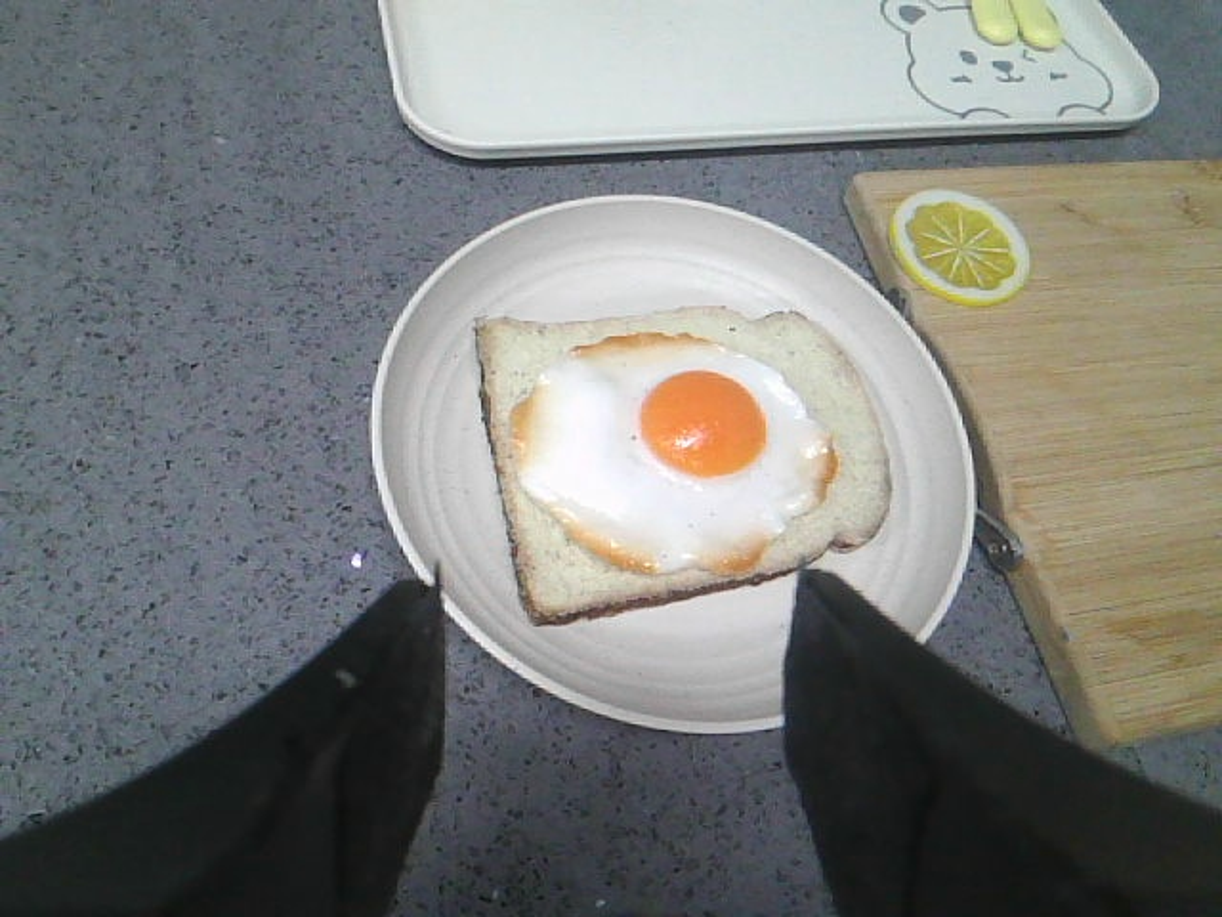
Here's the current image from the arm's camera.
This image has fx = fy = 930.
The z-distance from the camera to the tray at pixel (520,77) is 41.3 cm.
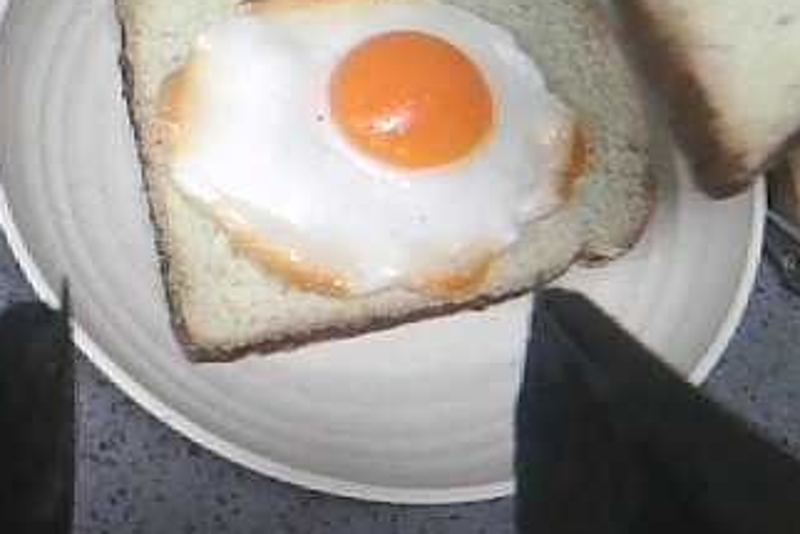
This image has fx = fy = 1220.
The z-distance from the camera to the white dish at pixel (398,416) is 28.5 cm.
